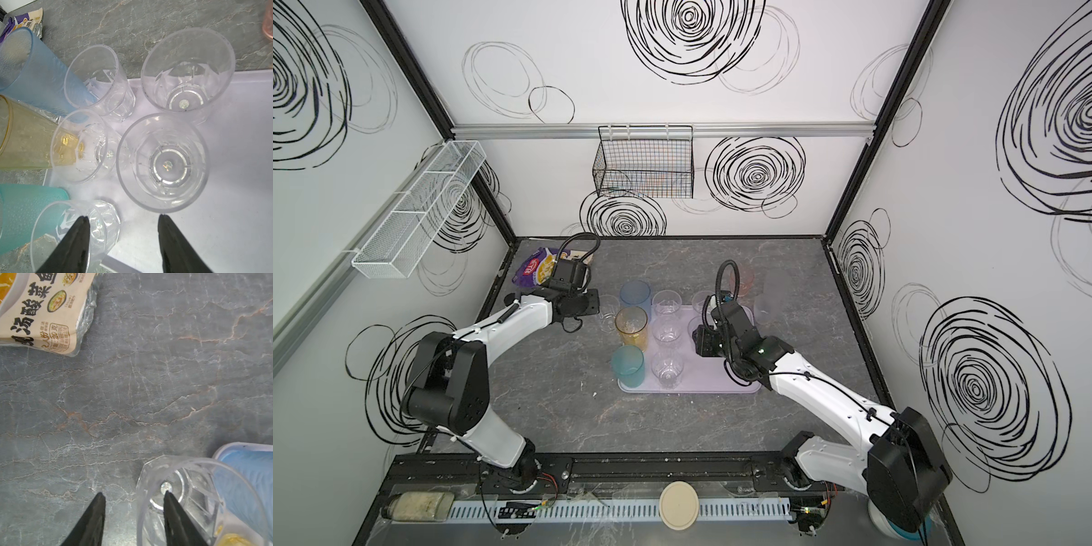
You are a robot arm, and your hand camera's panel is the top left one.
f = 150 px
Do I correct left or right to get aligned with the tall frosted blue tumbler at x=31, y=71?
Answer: left
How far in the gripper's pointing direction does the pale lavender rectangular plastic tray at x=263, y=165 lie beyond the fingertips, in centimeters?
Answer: 8
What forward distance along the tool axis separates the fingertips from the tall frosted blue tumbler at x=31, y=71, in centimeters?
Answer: 13
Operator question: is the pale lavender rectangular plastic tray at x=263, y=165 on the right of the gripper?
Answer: Yes.
